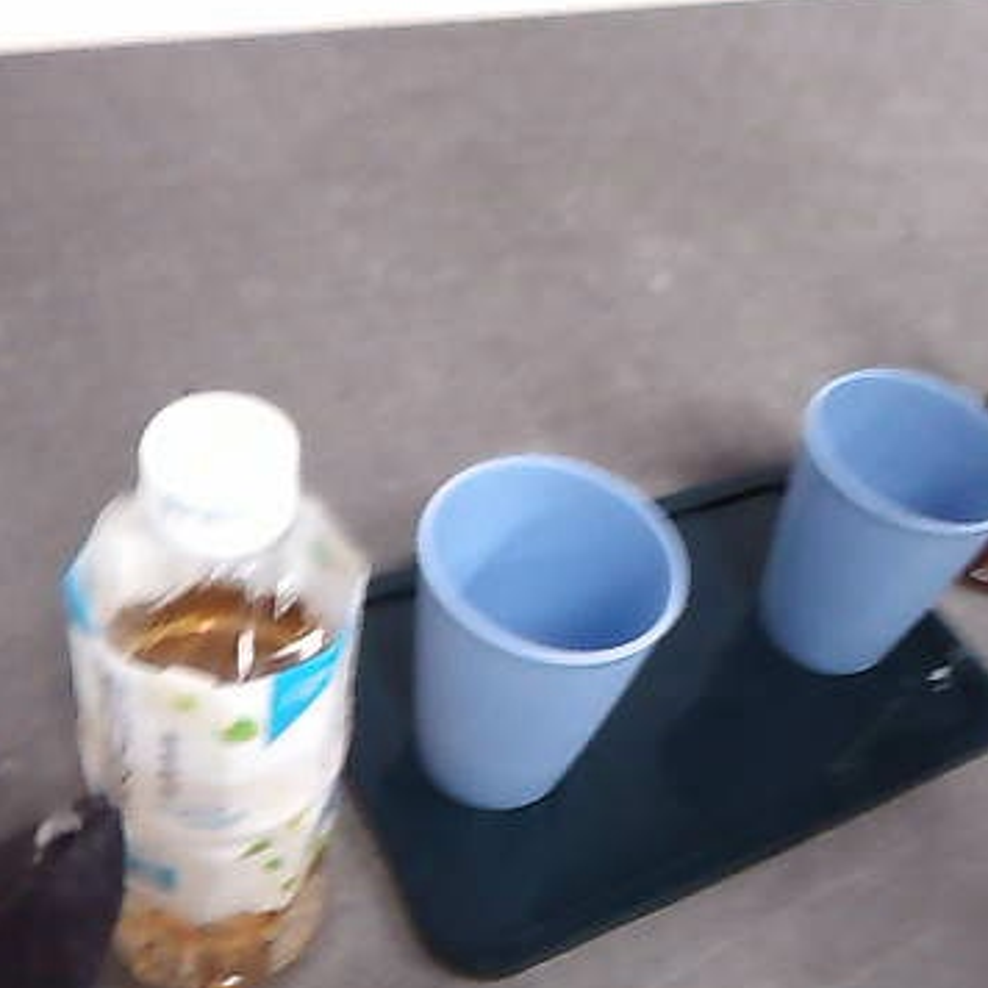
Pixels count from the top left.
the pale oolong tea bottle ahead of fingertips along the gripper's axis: 0.133 m.
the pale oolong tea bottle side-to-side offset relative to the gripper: Left 0.079 m.
